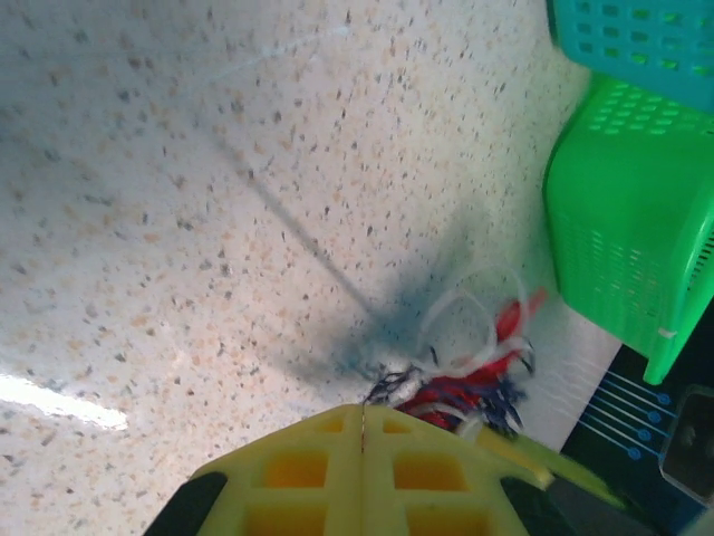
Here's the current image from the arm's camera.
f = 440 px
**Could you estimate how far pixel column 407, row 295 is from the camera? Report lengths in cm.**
22.5 centimeters.

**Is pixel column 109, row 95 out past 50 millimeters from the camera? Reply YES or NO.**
YES

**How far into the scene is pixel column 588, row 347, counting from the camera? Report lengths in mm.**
It's about 584 millimeters away.

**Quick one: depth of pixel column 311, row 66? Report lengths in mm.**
It's about 137 millimeters away.

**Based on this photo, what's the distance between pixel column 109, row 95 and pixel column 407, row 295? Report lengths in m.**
They're about 0.159 meters apart.

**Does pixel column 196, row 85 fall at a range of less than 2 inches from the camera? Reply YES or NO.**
NO

